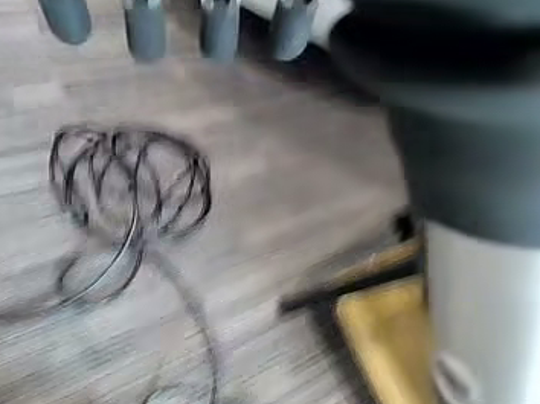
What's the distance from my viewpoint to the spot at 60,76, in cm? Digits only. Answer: 67.7
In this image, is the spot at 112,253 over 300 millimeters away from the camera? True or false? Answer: True
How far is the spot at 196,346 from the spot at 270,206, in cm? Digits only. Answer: 26.7
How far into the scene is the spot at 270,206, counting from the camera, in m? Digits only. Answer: 0.794
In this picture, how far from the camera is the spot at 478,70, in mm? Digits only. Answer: 70
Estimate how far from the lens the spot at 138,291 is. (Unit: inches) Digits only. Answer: 24.5
